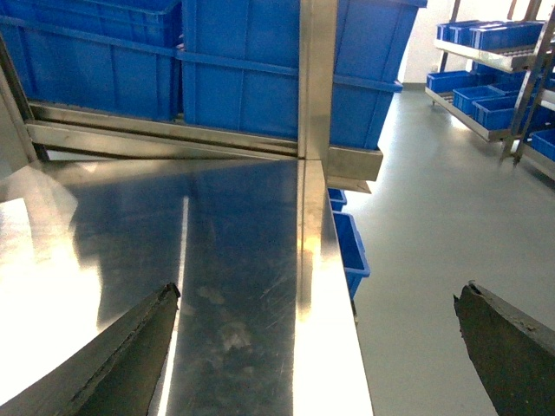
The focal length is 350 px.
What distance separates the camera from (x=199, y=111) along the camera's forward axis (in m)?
0.774

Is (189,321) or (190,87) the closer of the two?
(189,321)

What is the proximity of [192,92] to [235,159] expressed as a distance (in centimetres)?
17.4

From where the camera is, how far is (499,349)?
0.265 ft

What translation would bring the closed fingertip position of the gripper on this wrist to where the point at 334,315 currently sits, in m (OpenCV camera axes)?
(0.045, 0.082, 0.264)

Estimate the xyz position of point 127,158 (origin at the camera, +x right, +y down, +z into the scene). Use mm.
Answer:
(-341, -126, 757)

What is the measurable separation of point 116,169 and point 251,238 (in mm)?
375

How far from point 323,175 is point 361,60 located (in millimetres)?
258

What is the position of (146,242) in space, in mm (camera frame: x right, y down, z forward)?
(-187, 36, 478)

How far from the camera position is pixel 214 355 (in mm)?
322

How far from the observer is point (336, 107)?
2.495ft

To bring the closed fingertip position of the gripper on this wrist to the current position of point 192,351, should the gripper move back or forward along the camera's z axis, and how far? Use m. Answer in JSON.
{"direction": "forward", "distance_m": 0.225}

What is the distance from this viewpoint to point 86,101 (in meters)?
0.821

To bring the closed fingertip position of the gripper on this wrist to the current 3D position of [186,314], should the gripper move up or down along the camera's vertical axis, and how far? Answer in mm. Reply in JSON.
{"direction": "down", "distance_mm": 81}

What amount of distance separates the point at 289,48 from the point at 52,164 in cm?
54.4

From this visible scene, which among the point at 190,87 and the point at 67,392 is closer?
the point at 67,392

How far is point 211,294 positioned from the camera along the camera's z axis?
392 mm

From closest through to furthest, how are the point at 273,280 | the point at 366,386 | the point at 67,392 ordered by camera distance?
the point at 67,392 < the point at 366,386 < the point at 273,280

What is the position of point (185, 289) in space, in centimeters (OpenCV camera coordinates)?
(-11.3, 8.4, 39.9)

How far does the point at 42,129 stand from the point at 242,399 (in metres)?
0.718

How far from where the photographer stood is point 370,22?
2.198 feet

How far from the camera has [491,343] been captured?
0.084m

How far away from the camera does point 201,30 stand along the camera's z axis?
27.20 inches

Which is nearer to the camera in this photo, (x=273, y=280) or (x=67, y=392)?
(x=67, y=392)

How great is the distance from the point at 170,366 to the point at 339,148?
597mm

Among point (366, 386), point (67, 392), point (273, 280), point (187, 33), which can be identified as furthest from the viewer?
point (187, 33)

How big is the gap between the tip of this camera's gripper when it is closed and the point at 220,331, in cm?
27.2
